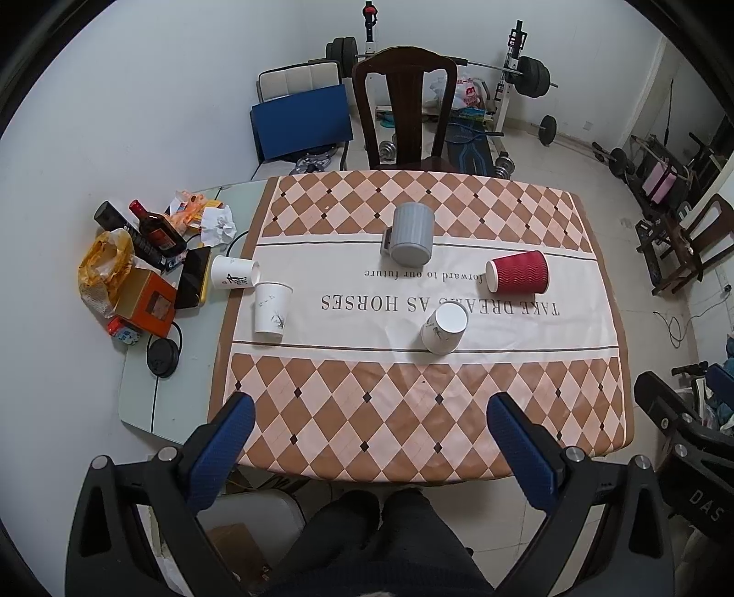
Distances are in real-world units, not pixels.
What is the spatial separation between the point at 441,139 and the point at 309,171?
0.605 meters

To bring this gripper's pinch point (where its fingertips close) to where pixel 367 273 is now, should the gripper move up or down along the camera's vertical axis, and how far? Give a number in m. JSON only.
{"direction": "up", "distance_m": 0.107}

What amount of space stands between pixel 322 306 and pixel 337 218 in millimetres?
216

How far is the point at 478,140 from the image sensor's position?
1.545m

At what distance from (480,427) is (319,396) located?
280 millimetres

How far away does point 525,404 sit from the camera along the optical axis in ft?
1.401

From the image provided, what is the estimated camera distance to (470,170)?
58.73 inches

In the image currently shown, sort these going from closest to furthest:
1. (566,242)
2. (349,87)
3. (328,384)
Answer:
(328,384)
(566,242)
(349,87)

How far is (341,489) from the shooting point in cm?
95.5

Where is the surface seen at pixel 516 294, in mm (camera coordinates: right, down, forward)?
(294, -34, 510)

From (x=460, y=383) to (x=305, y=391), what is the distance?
266 mm

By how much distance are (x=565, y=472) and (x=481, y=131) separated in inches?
83.58

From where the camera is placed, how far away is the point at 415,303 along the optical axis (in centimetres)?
51.5

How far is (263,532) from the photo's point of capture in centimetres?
60.3

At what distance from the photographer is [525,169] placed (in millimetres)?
1676

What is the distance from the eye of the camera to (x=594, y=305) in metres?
0.488

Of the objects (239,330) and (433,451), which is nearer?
(433,451)

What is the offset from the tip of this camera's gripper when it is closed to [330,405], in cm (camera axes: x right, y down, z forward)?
(-6.6, 12.3, 32.0)

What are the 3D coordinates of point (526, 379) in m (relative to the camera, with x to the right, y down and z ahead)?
(0.285, 0.123, 0.445)

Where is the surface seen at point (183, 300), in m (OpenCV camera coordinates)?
(-0.410, -0.023, 0.522)

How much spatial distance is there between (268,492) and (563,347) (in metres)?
0.850

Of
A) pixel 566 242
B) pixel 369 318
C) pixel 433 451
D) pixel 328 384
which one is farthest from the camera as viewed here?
pixel 566 242

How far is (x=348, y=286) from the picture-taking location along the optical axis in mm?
536

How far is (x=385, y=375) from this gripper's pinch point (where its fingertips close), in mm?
345

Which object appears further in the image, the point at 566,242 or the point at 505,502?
the point at 505,502

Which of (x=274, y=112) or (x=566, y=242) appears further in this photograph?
(x=274, y=112)

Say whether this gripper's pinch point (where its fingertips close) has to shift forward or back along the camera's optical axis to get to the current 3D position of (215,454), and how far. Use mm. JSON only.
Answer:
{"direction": "back", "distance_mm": 54}
